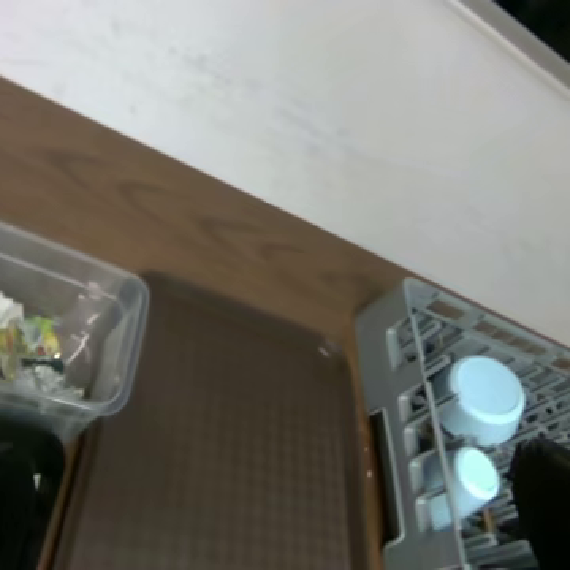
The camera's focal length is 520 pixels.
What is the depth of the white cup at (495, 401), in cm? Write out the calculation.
Real span: about 9.4 cm
Edge pixels: (448, 401), (524, 401)
Span in the image = 524 - 448 = 76 px
Depth = focal length * real span / span in the image = 520 * 9.4 / 76 = 64.3 cm
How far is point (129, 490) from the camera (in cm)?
43.7
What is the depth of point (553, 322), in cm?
102.6
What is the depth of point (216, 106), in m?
0.68
